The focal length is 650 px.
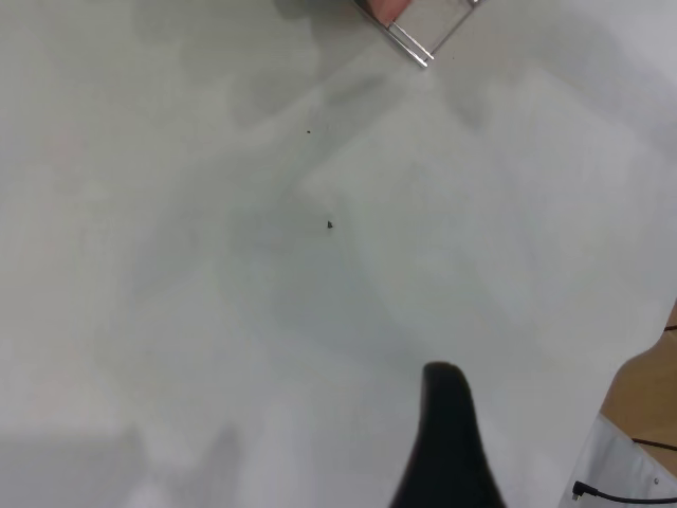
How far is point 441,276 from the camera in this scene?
44.6 cm

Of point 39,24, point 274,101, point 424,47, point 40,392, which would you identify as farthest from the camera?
point 424,47

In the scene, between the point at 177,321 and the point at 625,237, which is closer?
the point at 177,321

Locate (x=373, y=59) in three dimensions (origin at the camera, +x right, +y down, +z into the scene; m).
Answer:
(0.020, -0.147, 0.472)

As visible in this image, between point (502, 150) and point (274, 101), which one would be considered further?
point (502, 150)

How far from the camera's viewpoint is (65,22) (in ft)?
1.259

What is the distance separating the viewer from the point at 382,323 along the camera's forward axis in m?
0.418

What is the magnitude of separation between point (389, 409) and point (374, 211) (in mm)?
131

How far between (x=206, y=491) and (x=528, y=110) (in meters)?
0.372

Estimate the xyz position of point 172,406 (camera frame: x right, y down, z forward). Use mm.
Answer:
(-93, 79, 352)

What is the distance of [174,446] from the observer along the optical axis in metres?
0.347

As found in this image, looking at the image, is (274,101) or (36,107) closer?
(36,107)

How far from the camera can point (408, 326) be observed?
0.425 metres

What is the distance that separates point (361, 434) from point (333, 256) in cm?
11.2

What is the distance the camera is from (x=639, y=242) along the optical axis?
0.535m

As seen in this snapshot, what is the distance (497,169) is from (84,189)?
29.3 centimetres

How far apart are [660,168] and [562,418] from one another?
25.4cm

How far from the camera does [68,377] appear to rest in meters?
0.335

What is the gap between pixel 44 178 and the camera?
356 millimetres

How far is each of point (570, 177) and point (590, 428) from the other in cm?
19.5

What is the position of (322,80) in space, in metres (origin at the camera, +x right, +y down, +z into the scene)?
(-0.016, -0.125, 0.448)

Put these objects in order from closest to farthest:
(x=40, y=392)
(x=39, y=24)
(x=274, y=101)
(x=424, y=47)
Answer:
(x=40, y=392)
(x=39, y=24)
(x=274, y=101)
(x=424, y=47)

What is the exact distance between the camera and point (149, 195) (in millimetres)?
378
